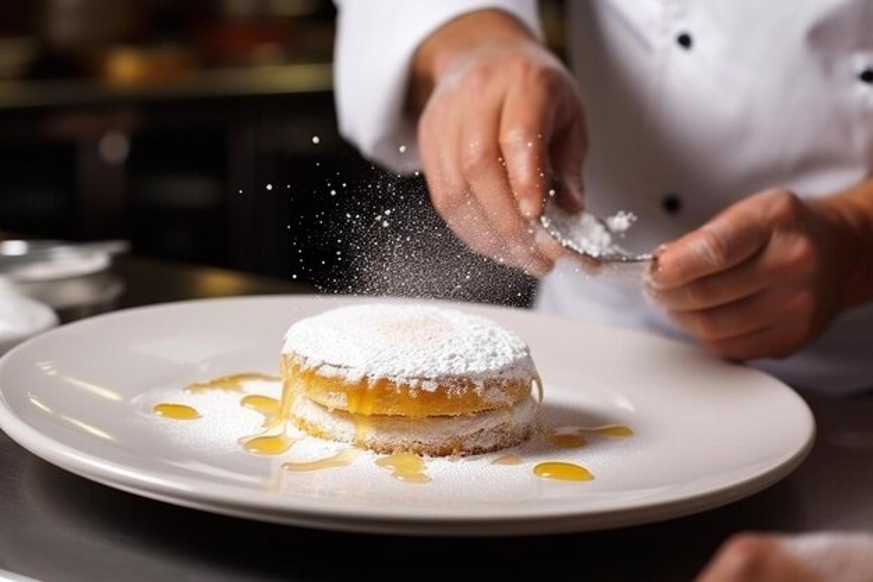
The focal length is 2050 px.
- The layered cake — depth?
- Approximately 74.3 centimeters
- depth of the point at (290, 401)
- Approximately 76.8 centimeters
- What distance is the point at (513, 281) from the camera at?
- Approximately 83.4 centimeters
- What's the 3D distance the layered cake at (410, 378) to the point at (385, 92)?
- Approximately 34.1 centimeters
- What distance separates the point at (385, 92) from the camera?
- Approximately 105.6 centimeters
